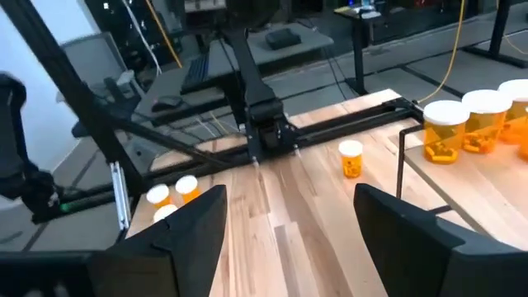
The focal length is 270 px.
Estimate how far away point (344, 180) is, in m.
0.55
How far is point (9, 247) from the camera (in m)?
1.89
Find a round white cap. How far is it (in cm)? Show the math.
Position in the image: (351, 147)
Endpoints: (338, 148), (362, 148)
Span in pixels = 362 - 338 = 24 px
Real span ≈ 4.6 cm
Depth = focal length · real span / span in pixels = 270 · 4.6 / 24 = 51.8 cm
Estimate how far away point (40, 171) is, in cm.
64.5
